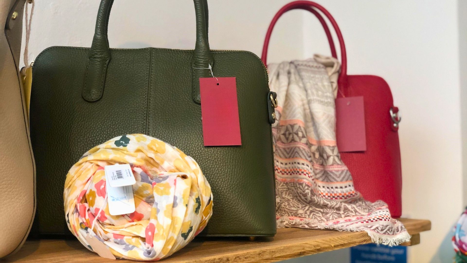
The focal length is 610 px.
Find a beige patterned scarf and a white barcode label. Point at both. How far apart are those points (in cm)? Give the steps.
Beige patterned scarf: pixel (318, 159), depth ≈ 101.7 cm
White barcode label: pixel (119, 175), depth ≈ 67.5 cm
Difference in the image plane ≈ 26.9 cm
Depth difference = 101.7 - 67.5 = 34.2 cm
Total distance = √(difference in the image plane² + depth difference²) = √(26.9² + 34.2²) = 43.5 cm
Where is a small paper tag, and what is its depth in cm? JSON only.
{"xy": [220, 111], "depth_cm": 78.7}
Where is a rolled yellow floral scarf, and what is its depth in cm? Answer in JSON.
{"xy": [153, 198], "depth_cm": 70.2}
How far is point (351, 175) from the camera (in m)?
1.018
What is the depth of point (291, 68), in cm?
106.7
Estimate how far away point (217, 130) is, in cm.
78.2
